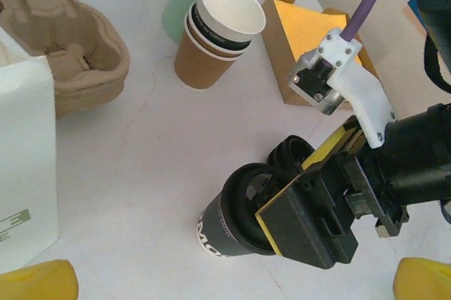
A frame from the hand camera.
- Would lining up on the white paper bag at (14, 224) mean heading right? (Y/N)
= N
- How far must the arm move sideways so the gripper is aligned with the cup at (230, 11)? Answer in millimetres. Number only. Use signs: + is right.
= -3
- If I'm looking through this camera, how far away is the cup at (230, 11)? Answer in millimetres. Number only.
= 382
